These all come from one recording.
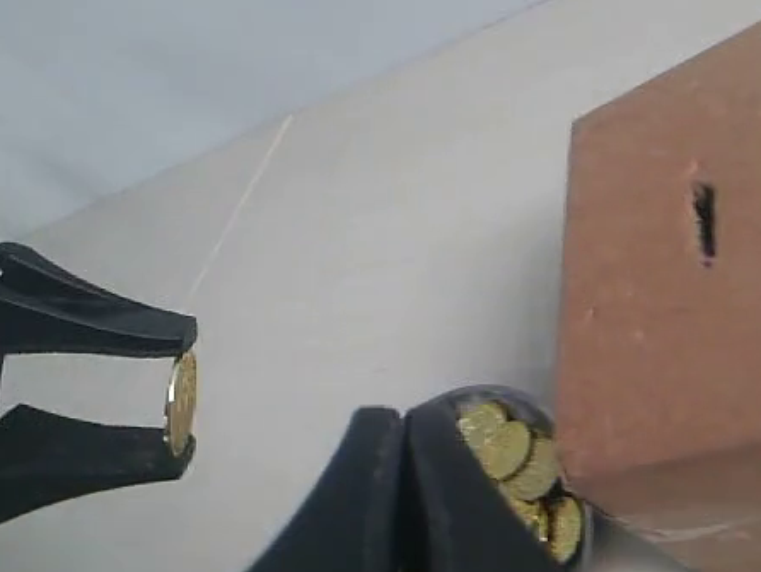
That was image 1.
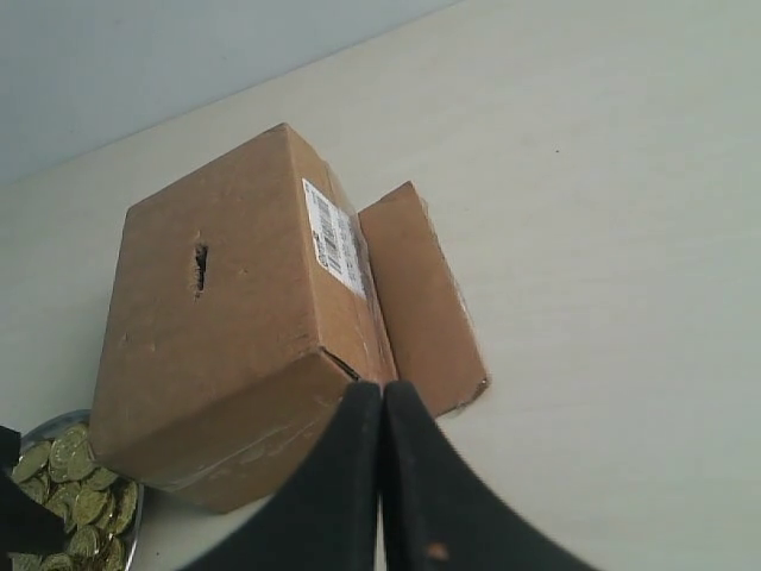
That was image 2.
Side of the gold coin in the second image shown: left.
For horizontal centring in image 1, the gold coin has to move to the left.
